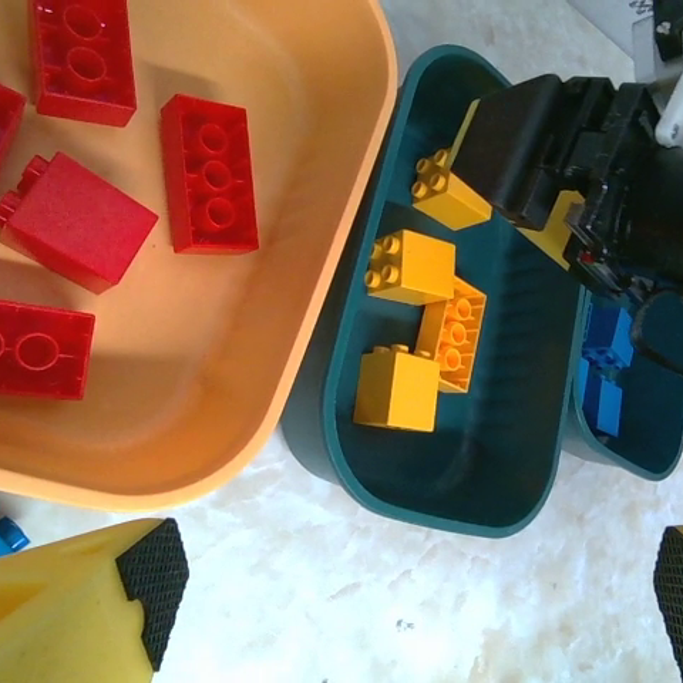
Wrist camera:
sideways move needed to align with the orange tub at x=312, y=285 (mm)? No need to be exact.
Left by 44 millimeters
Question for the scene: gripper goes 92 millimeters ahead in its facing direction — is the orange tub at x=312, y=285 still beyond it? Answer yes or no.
Yes
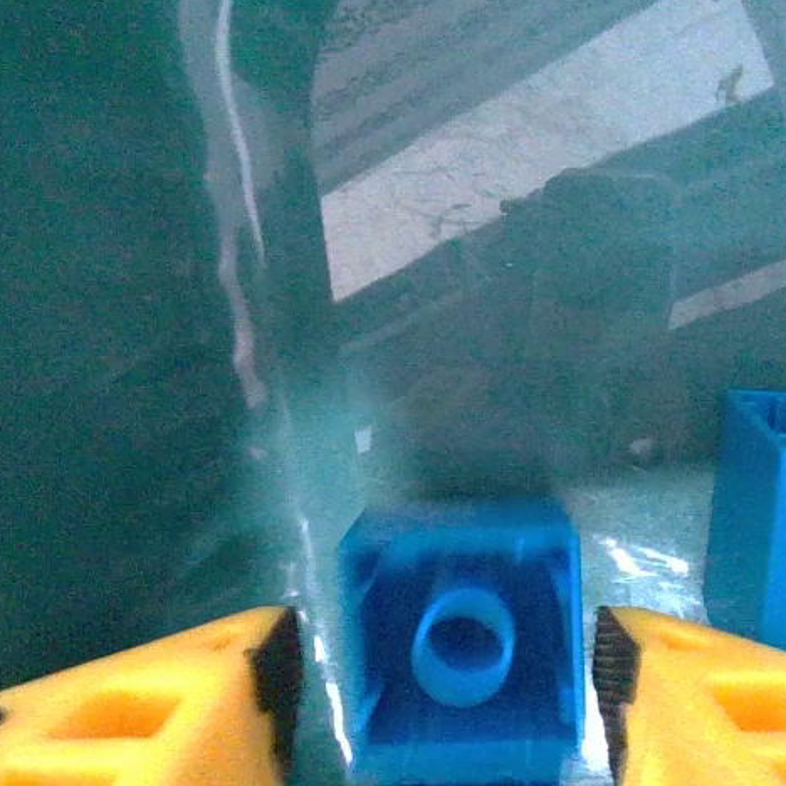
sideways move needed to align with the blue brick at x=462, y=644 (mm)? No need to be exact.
Right by 2 millimeters
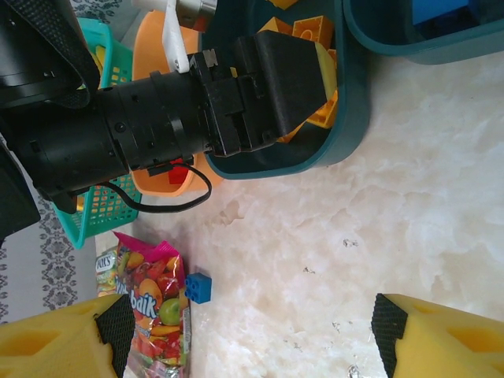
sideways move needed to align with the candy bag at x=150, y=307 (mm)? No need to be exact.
Left by 144 millimeters
